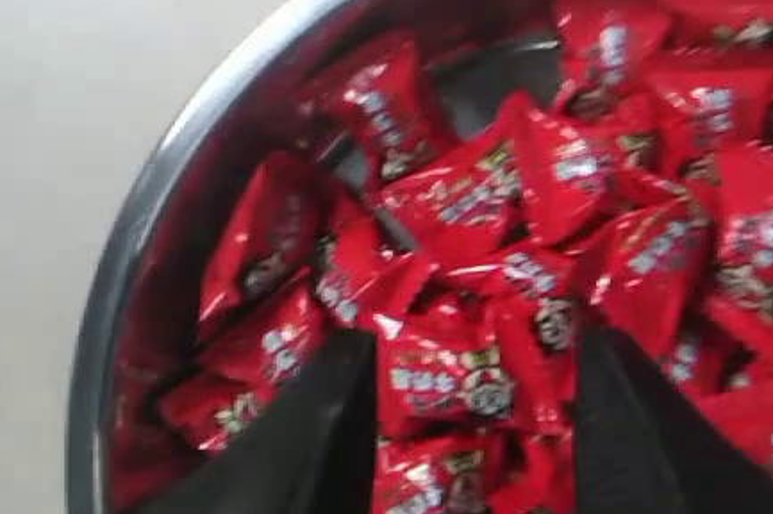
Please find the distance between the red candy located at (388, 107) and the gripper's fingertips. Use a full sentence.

Distance from the claw tips to the red candy located at (388, 107) is estimated at 0.092 m.

